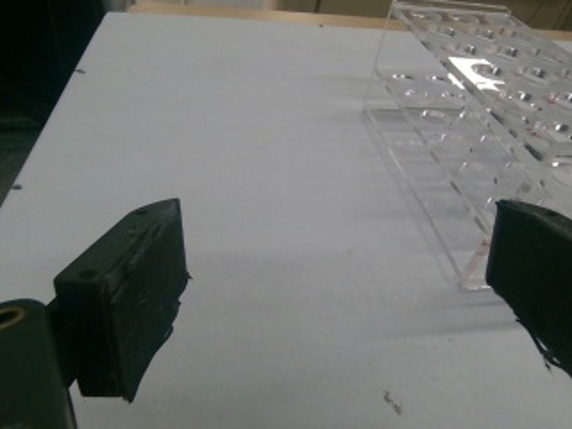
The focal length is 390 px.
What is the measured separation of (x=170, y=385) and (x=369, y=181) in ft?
0.473

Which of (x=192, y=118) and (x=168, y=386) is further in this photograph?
(x=192, y=118)

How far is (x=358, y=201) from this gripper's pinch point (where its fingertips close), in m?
0.097

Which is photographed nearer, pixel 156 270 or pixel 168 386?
pixel 156 270

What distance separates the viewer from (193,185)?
20.0cm

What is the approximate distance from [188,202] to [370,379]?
0.115 metres

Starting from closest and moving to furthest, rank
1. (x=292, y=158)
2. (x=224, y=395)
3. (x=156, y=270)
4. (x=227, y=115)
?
(x=156, y=270) → (x=224, y=395) → (x=292, y=158) → (x=227, y=115)

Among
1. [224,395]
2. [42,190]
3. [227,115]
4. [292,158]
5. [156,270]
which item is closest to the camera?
[156,270]

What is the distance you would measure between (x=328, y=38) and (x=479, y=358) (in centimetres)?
31.4

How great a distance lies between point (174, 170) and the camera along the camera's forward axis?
0.207m

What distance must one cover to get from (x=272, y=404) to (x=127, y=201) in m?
0.116

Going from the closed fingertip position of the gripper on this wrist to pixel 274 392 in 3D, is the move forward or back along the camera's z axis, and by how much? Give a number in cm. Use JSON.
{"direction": "forward", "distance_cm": 1.8}

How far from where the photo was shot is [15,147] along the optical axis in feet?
4.092

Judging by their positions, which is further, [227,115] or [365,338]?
[227,115]

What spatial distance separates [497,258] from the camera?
97 millimetres

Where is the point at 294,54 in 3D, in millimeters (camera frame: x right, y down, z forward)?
(7, -137, 330)

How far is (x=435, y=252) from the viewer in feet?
0.599

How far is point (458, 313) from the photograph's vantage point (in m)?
0.159

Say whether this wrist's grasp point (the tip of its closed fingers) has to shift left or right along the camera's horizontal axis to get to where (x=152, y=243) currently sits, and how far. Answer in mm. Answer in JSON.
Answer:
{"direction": "left", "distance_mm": 39}

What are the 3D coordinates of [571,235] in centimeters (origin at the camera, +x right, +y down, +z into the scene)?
(5.8, 0.4, 7.7)

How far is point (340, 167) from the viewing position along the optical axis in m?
0.224

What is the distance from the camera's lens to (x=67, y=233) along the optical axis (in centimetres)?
17.0

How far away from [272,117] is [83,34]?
3.939ft

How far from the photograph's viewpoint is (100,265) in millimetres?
67

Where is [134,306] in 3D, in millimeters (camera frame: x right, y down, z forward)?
(-27, 17, 71)

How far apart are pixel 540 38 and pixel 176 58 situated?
247 mm

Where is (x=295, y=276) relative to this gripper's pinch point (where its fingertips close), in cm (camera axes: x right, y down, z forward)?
(-0.9, 2.4, 5.4)
